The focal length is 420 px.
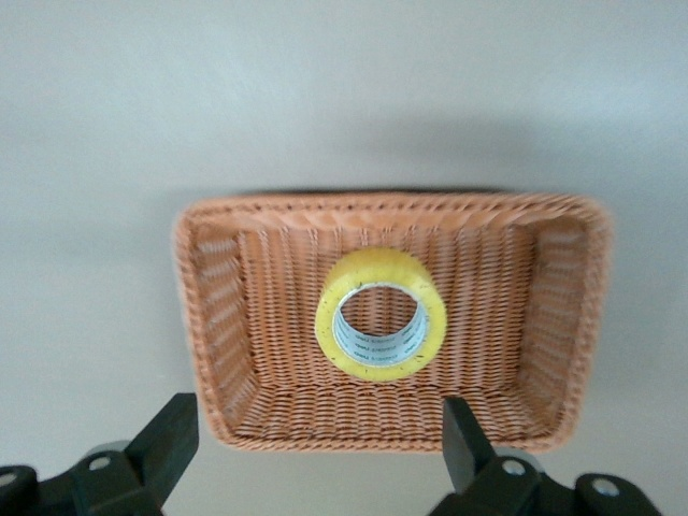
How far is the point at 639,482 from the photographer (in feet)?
1.565

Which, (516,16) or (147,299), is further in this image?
(147,299)

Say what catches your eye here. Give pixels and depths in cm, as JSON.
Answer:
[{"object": "tape", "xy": [378, 275], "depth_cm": 34.3}, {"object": "brown wicker basket", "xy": [387, 203], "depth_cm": 31.1}]

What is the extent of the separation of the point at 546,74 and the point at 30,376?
1.908ft

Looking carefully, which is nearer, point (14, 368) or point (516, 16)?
point (516, 16)

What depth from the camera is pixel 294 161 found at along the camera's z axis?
363 millimetres

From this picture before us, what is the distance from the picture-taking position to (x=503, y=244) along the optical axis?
0.382m

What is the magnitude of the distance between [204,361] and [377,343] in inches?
6.25

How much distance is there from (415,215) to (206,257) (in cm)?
17.7

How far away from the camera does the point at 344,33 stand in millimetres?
330

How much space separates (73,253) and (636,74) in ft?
1.710

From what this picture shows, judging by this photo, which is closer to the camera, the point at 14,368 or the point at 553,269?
the point at 553,269

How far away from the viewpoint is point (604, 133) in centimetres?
35.2

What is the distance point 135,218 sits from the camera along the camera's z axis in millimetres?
382

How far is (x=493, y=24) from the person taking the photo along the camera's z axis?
1.070ft

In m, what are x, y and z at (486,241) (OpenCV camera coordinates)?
(0.127, -0.020, 0.381)

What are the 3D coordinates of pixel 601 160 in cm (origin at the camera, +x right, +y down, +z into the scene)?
(22.1, -8.9, 35.9)

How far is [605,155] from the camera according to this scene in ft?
1.174
